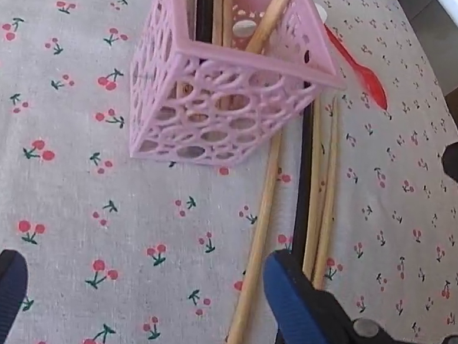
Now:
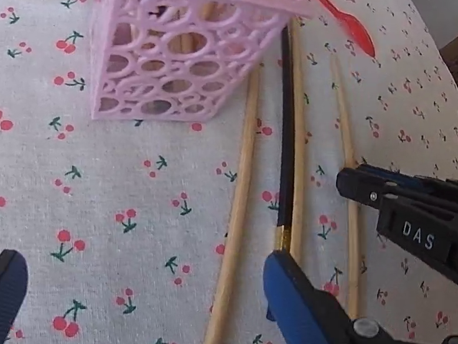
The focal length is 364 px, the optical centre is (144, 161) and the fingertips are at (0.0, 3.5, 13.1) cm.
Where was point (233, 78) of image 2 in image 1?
[265, 133]
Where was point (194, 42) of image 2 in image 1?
[238, 100]
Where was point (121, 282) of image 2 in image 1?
[148, 310]
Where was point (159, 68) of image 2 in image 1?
[203, 120]
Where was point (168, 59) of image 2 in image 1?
[212, 114]
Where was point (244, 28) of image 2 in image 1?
[284, 93]
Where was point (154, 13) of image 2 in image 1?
[210, 76]
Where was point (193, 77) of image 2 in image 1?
[230, 129]
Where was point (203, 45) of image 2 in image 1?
[246, 105]
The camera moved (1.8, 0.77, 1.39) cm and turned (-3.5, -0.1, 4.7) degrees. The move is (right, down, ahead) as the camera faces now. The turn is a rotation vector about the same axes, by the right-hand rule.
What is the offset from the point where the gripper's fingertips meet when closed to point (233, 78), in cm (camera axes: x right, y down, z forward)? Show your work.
Match in image 1: (265, 133)
Lens distortion: small
Corrected for the turn = (265, 133) rotated by (3.5, 0.1, -4.7) degrees = (263, 101)
Shift in x = 263 − 233 = 30 px
Pixels from centre = 263 − 144 = 119 px
Depth = (focal length × move right − pixels from centre × move ahead) ÷ shift = (364 × 1.8 − 119 × 1.39) ÷ 30 = (655.2 − 165.41) ÷ 30 = 489.79 ÷ 30 = 16.3 cm
Right of the camera ≈ 4.2 cm
Down from the camera ≈ -3.9 cm
From the fingertips = (right, down, depth) − fingertips = (4.2, -3.9, 16.3) − (0.0, 3.5, 13.1) = (4.2, -7.4, 3.2) cm
Between the fingers? no
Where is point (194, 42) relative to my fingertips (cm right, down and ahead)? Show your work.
Match in image 1: (238, 100)
Lens distortion: small
Corrected for the turn = (238, 100) rotated by (3.5, 0.1, -4.7) degrees = (234, 69)
Shift in x = 234 − 194 = 40 px
Pixels from centre = 234 − 144 = 90 px
Depth = (focal length × move right − pixels from centre × move ahead) ÷ shift = (364 × 1.8 − 90 × 1.39) ÷ 40 = (655.2 − 125.1) ÷ 40 = 530.1 ÷ 40 = 13.3 cm
Right of the camera ≈ 1.9 cm
Down from the camera ≈ -4.5 cm
From the fingertips = (right, down, depth) − fingertips = (1.9, -4.5, 13.3) − (0.0, 3.5, 13.1) = (1.9, -8.0, 0.2) cm
Between the fingers? no
